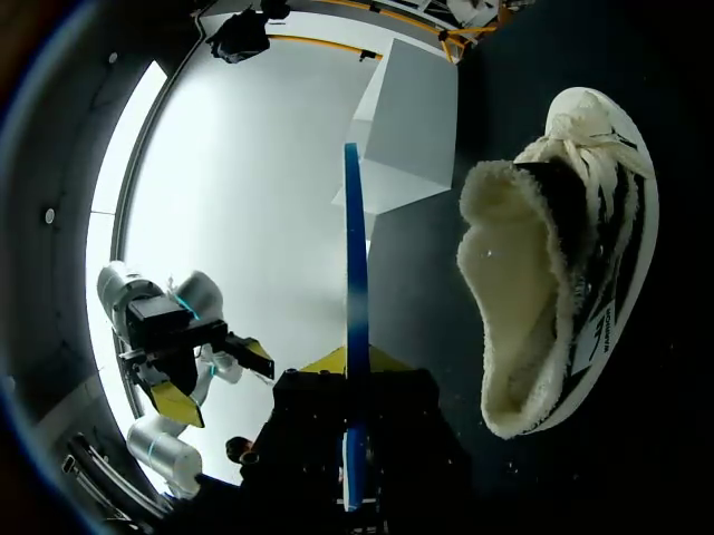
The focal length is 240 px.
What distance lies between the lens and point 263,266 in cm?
146.0

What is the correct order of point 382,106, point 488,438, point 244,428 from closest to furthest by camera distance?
1. point 488,438
2. point 382,106
3. point 244,428

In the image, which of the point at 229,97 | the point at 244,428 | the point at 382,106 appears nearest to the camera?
the point at 382,106

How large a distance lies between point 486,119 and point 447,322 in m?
0.28

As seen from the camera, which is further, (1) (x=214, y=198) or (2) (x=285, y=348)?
(2) (x=285, y=348)

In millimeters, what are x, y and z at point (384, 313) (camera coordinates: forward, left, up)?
(496, -54, -105)

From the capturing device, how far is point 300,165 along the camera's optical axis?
1421mm

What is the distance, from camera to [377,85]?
1.413 ft

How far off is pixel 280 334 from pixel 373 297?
46.79 inches

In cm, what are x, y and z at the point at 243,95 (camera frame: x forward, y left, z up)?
(126.3, 85.9, 126.4)

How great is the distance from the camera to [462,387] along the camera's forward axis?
219 millimetres

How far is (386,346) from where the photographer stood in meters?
0.45

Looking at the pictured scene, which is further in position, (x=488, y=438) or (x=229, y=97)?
(x=229, y=97)

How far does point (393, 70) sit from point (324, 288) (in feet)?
4.56

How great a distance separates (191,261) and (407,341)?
5.223 ft

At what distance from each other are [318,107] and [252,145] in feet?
1.73

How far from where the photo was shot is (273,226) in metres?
1.44

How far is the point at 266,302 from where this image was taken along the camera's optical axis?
148.9cm

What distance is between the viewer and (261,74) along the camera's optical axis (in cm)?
125.3

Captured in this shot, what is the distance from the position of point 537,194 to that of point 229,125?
72.74 inches

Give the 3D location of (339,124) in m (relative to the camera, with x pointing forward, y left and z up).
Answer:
(1.420, 0.133, 0.970)

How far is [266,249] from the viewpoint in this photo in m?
1.45

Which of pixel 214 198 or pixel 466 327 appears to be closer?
pixel 466 327
